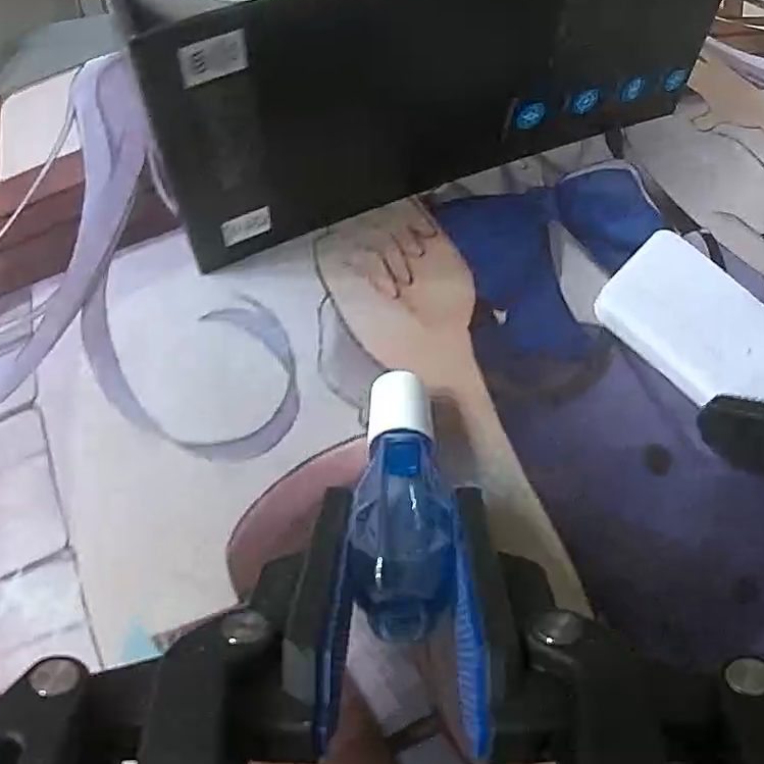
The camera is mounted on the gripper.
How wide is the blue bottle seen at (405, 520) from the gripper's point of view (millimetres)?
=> about 18 millimetres
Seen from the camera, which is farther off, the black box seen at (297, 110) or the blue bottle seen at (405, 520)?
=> the black box
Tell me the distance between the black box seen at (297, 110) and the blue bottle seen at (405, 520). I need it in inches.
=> about 3.3 inches
